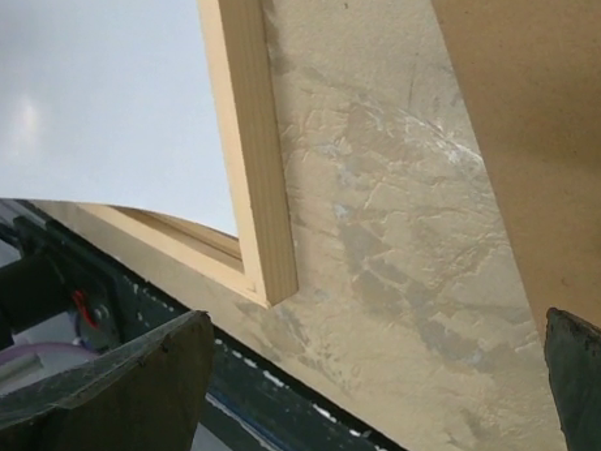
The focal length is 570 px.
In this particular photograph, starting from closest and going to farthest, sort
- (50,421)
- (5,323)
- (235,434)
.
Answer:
1. (50,421)
2. (235,434)
3. (5,323)

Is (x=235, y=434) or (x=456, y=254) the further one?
(x=235, y=434)

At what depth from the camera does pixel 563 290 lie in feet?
0.563

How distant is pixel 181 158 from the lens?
1.013ft

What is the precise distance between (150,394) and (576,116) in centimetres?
12.6

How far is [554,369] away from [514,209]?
0.060 metres

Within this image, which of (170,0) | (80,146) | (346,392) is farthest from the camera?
(80,146)

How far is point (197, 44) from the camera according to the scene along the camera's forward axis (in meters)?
0.267

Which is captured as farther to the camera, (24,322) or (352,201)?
(24,322)

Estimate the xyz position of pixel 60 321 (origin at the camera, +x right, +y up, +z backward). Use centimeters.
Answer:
(-26.8, -10.9, -68.5)

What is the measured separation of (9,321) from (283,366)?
305 mm

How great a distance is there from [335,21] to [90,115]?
0.189m

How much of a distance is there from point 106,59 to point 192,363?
0.229 metres

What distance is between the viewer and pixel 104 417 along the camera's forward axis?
95 mm

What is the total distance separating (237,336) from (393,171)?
0.634 ft

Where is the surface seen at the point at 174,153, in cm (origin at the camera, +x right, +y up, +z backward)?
(-6.5, 3.8, -31.2)

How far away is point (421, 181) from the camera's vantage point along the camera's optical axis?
20.3 centimetres

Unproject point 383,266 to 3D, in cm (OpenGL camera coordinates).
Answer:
(3.6, -1.7, -23.7)

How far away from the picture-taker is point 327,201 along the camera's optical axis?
0.813 feet

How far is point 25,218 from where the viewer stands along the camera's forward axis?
0.609m

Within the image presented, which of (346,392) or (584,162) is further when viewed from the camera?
(346,392)

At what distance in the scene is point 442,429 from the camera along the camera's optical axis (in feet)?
0.821

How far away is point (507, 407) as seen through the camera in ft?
0.703
